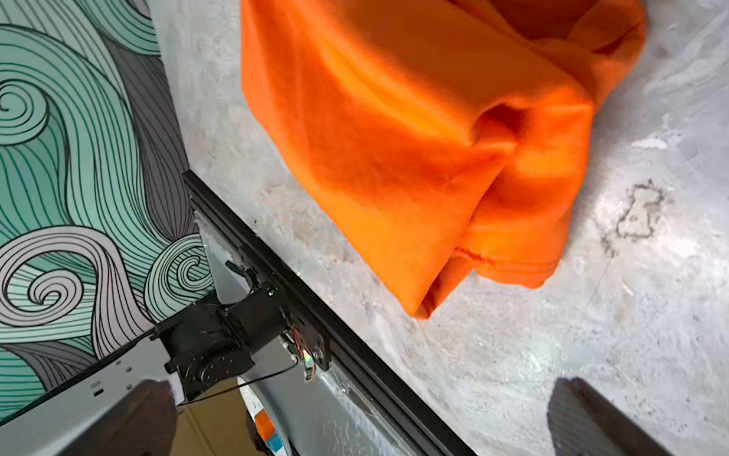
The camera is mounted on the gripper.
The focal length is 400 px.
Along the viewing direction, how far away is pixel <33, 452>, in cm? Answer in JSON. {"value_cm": 38.2}
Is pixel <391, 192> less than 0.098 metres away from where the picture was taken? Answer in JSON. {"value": false}
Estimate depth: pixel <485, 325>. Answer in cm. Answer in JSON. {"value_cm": 27.4}
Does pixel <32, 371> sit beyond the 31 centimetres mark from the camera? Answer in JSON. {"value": true}
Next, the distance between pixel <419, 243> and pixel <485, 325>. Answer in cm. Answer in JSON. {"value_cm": 9.8}
